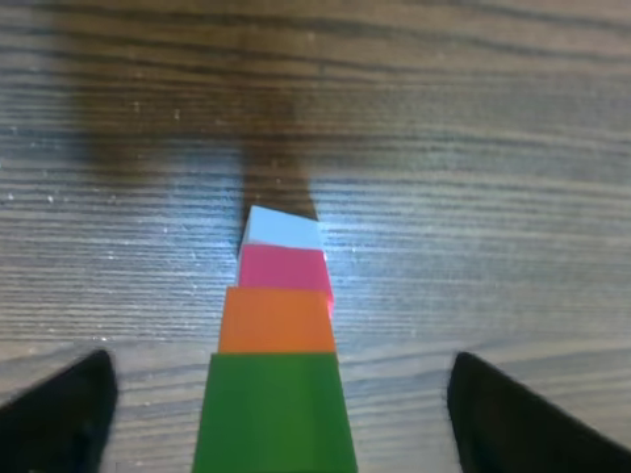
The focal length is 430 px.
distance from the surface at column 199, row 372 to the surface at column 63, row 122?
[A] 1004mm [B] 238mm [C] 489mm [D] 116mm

D

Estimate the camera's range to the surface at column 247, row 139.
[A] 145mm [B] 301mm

A

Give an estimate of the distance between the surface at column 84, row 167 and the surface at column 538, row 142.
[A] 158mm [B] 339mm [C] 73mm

A

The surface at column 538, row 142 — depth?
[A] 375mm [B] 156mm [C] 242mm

B

